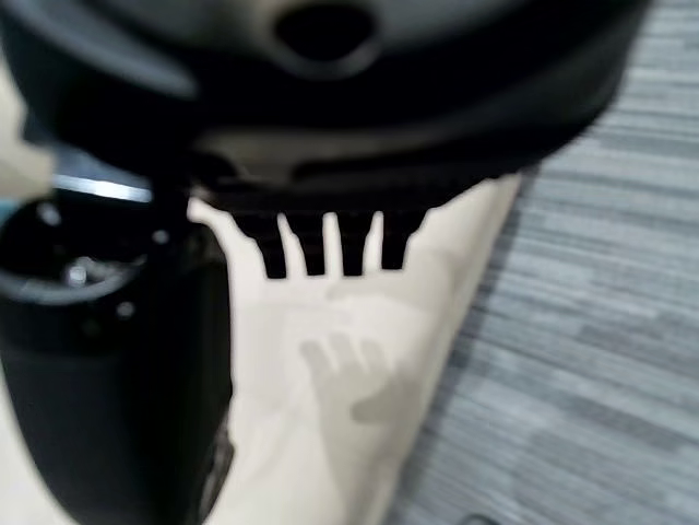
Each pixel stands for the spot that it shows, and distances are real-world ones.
Straight-line distance, the point at (113,205) to the point at (451,189): 73 mm.
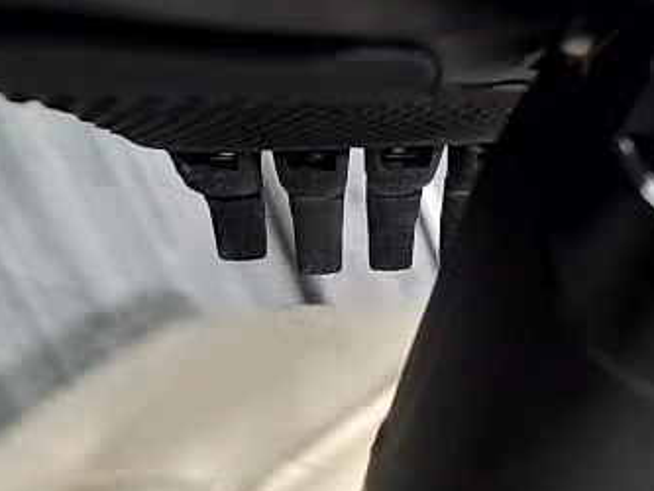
Straight-line distance, the point at (366,130) to the point at (232,61): 28 mm.
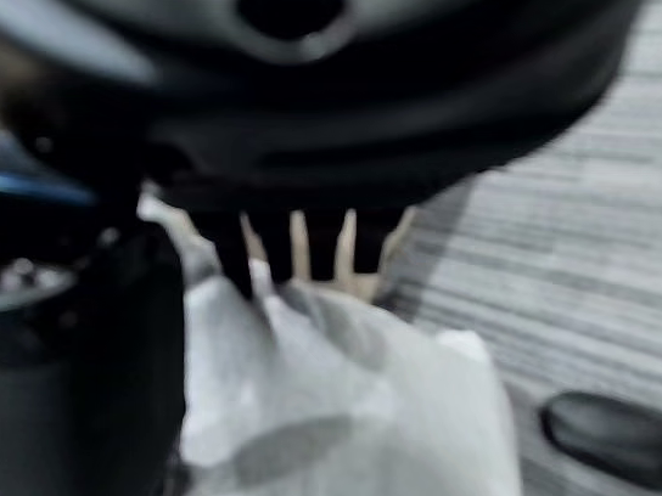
Straight-line distance, the point at (419,463) to the point at (231,32): 220 mm.
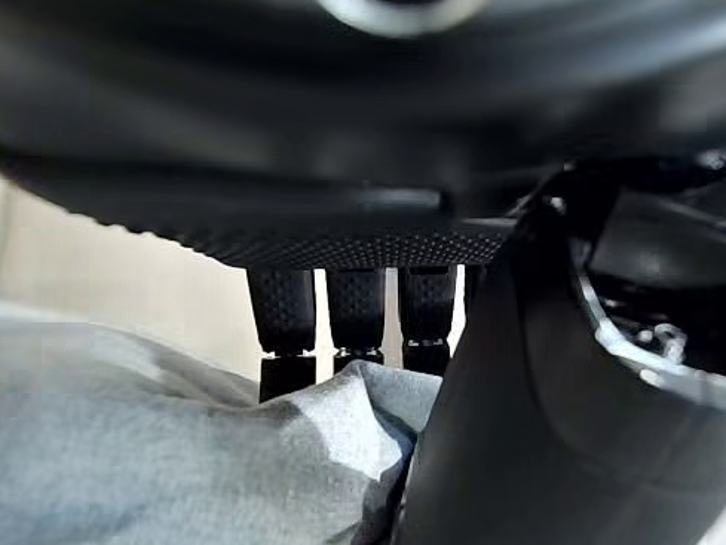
Straight-line distance, the point at (368,132) to the point at (633,502): 75 mm.
